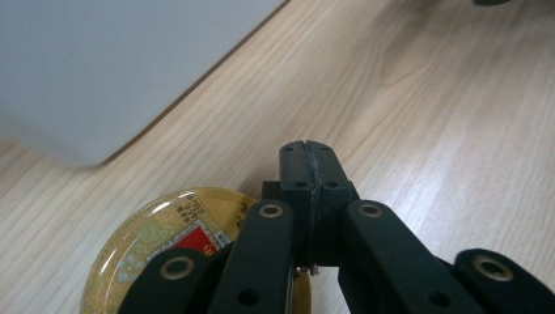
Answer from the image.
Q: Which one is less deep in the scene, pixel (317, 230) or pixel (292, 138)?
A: pixel (317, 230)
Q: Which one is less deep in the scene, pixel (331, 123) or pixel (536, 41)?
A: pixel (331, 123)
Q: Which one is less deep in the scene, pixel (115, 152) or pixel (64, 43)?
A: pixel (64, 43)
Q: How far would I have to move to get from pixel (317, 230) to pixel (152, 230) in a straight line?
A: 5.0 cm
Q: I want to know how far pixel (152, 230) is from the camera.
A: 8.6 cm
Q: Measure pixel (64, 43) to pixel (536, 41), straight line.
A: 23.6 cm
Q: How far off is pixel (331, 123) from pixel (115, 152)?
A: 10.1 cm
